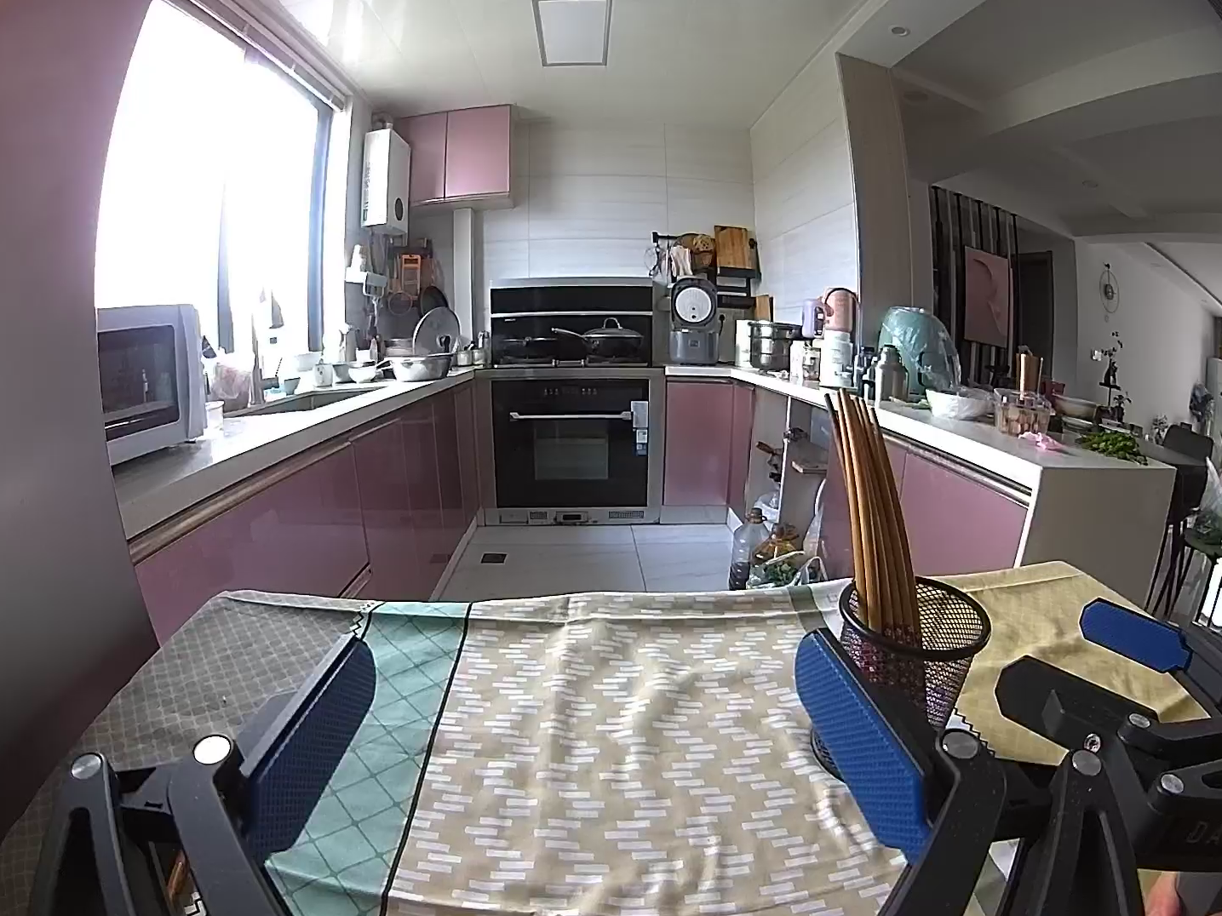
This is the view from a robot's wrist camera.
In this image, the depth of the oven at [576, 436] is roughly 2.5 m.
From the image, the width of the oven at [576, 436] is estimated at 0.8 m.
